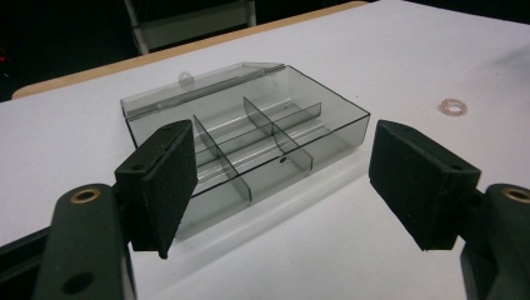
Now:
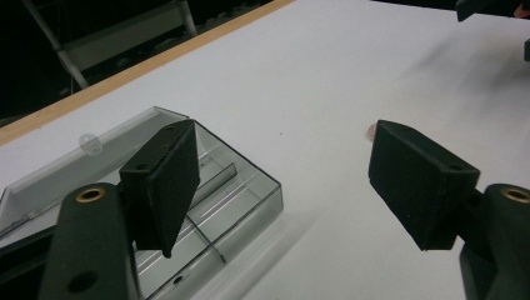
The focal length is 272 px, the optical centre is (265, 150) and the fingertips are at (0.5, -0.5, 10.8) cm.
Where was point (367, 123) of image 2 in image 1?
[440, 99]
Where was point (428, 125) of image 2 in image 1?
[499, 109]
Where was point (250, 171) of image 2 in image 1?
[336, 109]
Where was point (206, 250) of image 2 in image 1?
[298, 148]
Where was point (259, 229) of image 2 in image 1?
[336, 156]
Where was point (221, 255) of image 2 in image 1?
[312, 160]
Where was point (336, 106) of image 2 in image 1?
[410, 84]
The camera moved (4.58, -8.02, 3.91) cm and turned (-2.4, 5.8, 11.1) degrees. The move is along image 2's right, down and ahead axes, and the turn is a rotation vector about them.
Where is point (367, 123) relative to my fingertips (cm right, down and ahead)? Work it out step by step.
In image 1: (440, 99)
Lens distortion: small
With the camera's turn undone = (440, 99) rotated by (2.4, -5.8, -11.1) degrees = (392, 61)
Disparity in y = 61 - 123 = -62 px
Pixels from centre = 61 - 150 = -89 px
Depth = (focal length × move down - pixels from centre × move ahead) / disparity = (272 × (-8.02) - (-89) × 3.91) / (-62) = (-2181.44 - (-347.99)) / (-62) = -1833.45 / (-62) = 29.6 cm
Right of the camera ≈ 11.2 cm
Down from the camera ≈ -3.0 cm
From the fingertips = (right, down, depth) - fingertips = (11.2, -3.0, 29.6) - (0.5, -0.5, 10.8) = (10.7, -2.5, 18.8) cm
Between the fingers? no
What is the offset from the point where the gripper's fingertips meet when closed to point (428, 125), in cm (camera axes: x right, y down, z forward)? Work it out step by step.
In image 1: (499, 109)
Lens distortion: small
With the camera's turn undone = (499, 109) rotated by (2.4, -5.8, -11.1) degrees = (445, 62)
Disparity in y = 62 - 125 = -63 px
Pixels from centre = 62 - 150 = -88 px
Depth = (focal length × move down - pixels from centre × move ahead) / disparity = (272 × (-8.02) - (-88) × 3.91) / (-63) = (-2181.44 - (-344.08)) / (-63) = -1837.36 / (-63) = 29.2 cm
Right of the camera = (x - centre x) × depth / focal length = (428 - 265) × 29.2 / 272 = 17.5 cm
Down from the camera = (y - centre y) × depth / focal length = (125 - 150) × 29.2 / 272 = -2.7 cm
From the fingertips = (right, down, depth) - fingertips = (17.5, -2.7, 29.2) - (0.5, -0.5, 10.8) = (17.0, -2.2, 18.4) cm
Between the fingers? no
